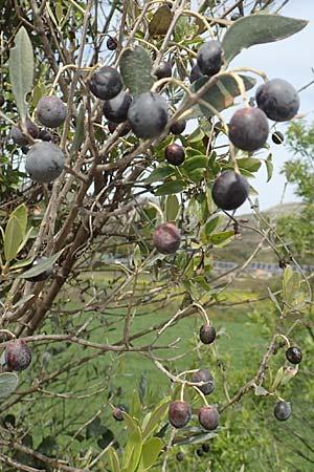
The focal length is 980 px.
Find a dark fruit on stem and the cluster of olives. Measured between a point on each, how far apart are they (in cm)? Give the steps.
Dark fruit on stem: at (148, 114), depth ≈ 27.5 cm
Cluster of olives: at (203, 412), depth ≈ 41.2 cm
Difference across the image ≈ 11.0 cm
Depth difference = 41.2 − 27.5 = 13.7 cm
Total distance = √(difference across the image² + depth difference²) = √(11.0² + 13.7²) = 17.6 cm
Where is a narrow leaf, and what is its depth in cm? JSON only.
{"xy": [21, 70], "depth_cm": 31.1}
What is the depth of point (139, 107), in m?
0.277
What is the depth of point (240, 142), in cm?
26.8
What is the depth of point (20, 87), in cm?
31.0
